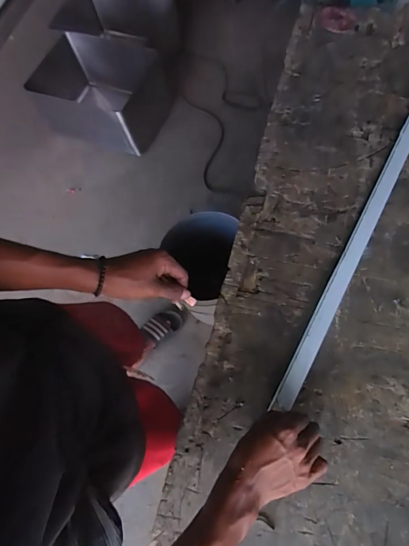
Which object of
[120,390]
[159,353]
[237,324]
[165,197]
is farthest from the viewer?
[165,197]

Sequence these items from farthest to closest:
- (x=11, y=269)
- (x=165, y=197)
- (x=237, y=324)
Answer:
(x=165, y=197) → (x=237, y=324) → (x=11, y=269)

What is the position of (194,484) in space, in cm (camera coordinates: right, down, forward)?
(-1.2, 29.3, 48.2)

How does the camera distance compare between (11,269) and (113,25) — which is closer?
(11,269)

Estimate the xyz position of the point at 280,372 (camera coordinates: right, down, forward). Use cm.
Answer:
(11.7, 15.1, 52.2)

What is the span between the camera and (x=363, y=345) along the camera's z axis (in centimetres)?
52.4

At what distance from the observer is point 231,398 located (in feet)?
1.707

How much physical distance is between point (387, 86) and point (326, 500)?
30.04 inches

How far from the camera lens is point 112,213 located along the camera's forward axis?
1689 mm

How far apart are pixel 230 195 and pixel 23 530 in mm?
1425

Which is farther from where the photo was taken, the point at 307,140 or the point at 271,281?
the point at 307,140

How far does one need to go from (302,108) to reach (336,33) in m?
0.231

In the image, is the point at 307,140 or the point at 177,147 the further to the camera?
the point at 177,147

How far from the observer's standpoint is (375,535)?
17.18 inches

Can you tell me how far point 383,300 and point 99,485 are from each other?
0.481 m

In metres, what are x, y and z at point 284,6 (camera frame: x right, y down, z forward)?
(0.357, -1.172, 1.537)

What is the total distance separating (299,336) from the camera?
0.539 m

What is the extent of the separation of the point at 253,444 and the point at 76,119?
5.686 ft

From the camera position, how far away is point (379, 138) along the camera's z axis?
657 millimetres

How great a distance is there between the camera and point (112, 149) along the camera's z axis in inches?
69.21

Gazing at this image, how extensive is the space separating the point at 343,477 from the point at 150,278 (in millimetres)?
378

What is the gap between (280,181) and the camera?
0.649 m

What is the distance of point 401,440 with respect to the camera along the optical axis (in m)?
0.469
